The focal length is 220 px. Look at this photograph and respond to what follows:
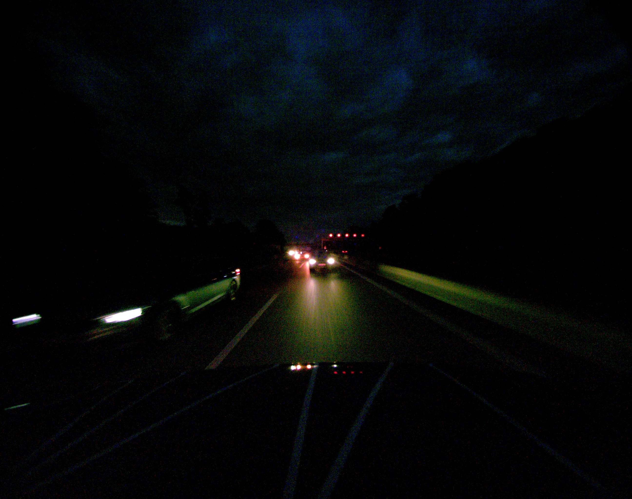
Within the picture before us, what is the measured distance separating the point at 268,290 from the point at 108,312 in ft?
20.0

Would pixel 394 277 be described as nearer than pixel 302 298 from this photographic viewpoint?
No

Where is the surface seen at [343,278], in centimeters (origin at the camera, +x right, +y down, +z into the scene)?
(148, 149, 1253)

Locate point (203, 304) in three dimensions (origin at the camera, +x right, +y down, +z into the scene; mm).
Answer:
(-2575, 1193, 5017)

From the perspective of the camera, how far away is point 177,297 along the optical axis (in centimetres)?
421

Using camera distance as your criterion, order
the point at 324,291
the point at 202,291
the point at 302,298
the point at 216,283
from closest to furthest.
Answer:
the point at 202,291 < the point at 216,283 < the point at 302,298 < the point at 324,291

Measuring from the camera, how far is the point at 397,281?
380 inches

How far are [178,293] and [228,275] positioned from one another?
2.45 meters

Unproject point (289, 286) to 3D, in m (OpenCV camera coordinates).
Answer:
(-1.29, 1.58, 10.21)

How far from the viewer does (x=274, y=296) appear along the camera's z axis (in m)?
8.11

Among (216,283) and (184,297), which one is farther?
(216,283)

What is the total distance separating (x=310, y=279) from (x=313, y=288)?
2866 millimetres

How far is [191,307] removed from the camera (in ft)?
14.8

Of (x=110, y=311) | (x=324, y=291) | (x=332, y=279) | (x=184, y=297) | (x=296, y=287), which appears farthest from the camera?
(x=332, y=279)

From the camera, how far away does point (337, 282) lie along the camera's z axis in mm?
10969

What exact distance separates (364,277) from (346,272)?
2849mm

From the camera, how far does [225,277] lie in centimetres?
636

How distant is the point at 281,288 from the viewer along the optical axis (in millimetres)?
9778

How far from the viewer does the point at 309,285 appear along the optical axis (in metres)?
10.2

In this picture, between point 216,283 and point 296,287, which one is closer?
point 216,283

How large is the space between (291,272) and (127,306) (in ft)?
42.1

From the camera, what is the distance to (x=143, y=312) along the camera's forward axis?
11.4 feet

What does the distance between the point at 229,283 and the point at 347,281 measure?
639cm
